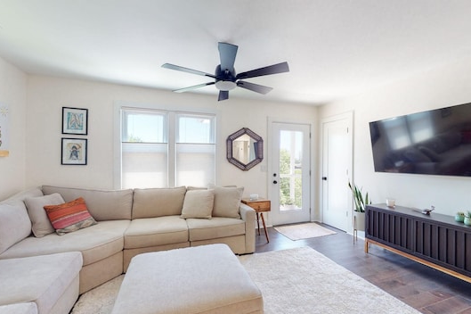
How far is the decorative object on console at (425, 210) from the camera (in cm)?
277.1
